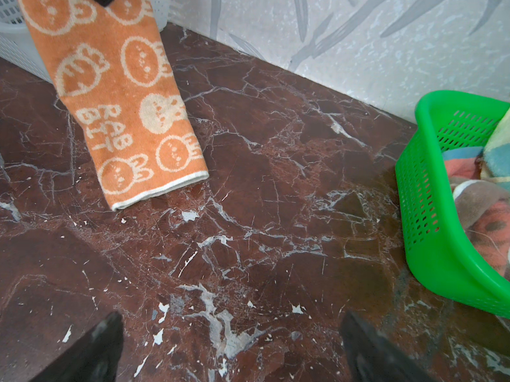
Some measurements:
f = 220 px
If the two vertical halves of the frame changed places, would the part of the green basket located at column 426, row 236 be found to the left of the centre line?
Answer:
yes
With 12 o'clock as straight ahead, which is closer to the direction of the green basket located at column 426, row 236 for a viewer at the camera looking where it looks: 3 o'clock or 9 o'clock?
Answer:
3 o'clock
